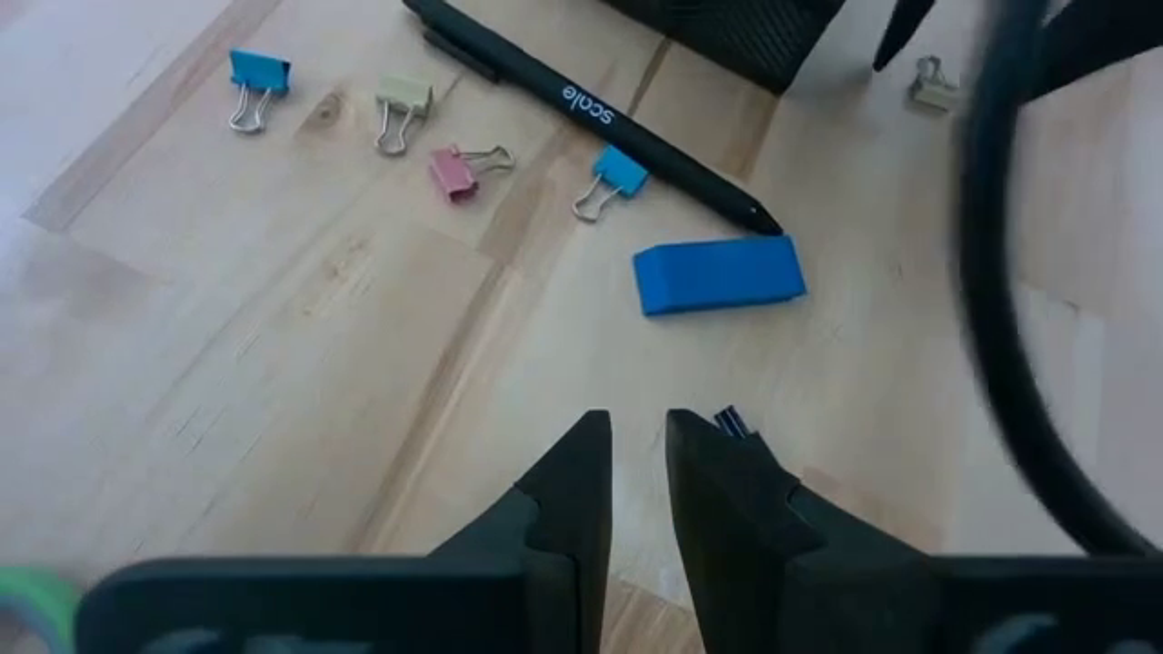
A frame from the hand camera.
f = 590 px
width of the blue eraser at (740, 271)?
2.0 centimetres
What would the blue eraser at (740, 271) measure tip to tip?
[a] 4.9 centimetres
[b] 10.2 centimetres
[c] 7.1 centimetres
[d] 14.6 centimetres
a
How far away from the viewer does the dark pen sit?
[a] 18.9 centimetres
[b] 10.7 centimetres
a
